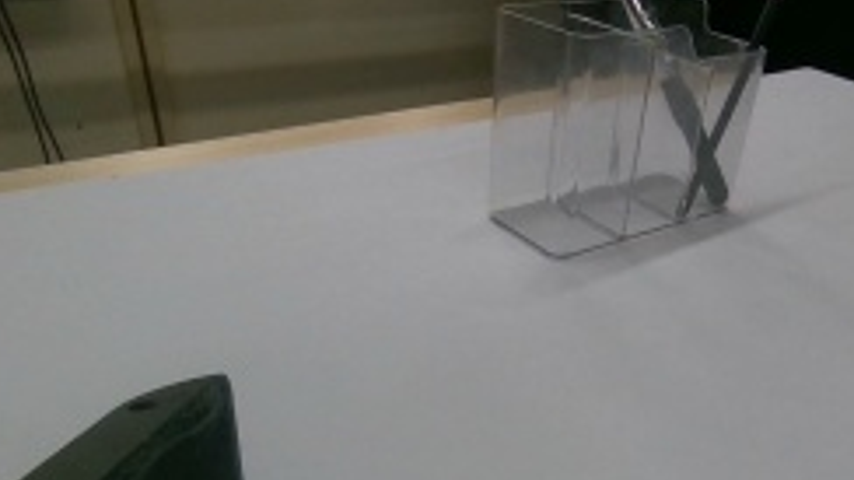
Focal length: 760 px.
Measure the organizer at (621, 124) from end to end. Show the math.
Physical size ≈ 11.2 cm
Edge pixels: (626, 12), (626, 236)
Size in pixels = 236 − 12 = 224 px
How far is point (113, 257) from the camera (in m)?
0.327
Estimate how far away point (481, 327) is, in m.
0.302
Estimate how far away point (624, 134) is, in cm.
33.6
